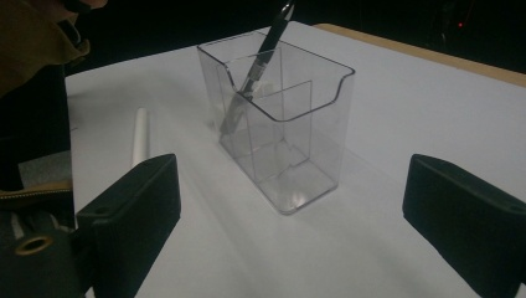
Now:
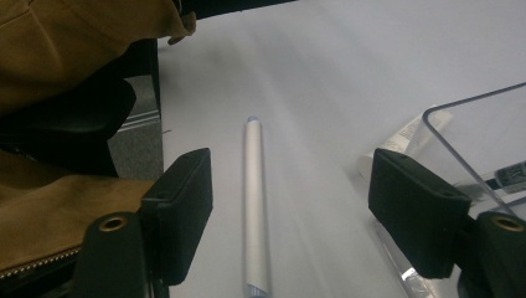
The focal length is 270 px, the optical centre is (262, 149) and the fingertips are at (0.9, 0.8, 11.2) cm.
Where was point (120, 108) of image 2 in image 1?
[29, 134]
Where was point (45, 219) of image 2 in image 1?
out of view
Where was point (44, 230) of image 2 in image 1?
out of view
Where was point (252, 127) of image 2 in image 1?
[140, 112]
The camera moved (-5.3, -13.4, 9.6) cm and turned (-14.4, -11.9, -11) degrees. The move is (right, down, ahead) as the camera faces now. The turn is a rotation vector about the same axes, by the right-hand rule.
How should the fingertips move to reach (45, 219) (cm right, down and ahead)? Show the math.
Match in image 1: out of view, so can't triangulate
Depth by eye ≈ 19.2 cm
Right of the camera ≈ -15.6 cm
Down from the camera ≈ 5.0 cm
From the fingertips = (right, down, depth) − fingertips = (-15.6, 5.0, 19.2) − (0.9, 0.8, 11.2) = (-16.5, 4.2, 8.0) cm
Between the fingers? no
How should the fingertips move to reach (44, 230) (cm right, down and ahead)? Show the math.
Match in image 1: out of view, so can't triangulate
Depth by eye ≈ 18.6 cm
Right of the camera ≈ -15.2 cm
Down from the camera ≈ 5.6 cm
From the fingertips = (right, down, depth) − fingertips = (-15.2, 5.6, 18.6) − (0.9, 0.8, 11.2) = (-16.1, 4.8, 7.4) cm
Between the fingers? no
